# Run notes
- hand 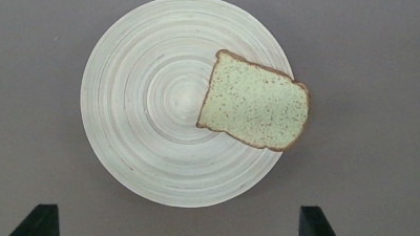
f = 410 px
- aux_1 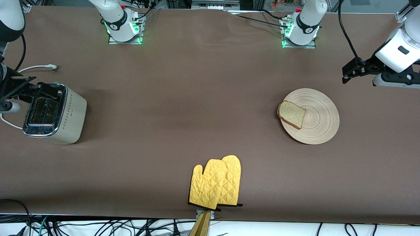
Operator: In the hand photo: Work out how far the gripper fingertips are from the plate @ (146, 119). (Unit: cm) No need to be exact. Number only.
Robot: 44
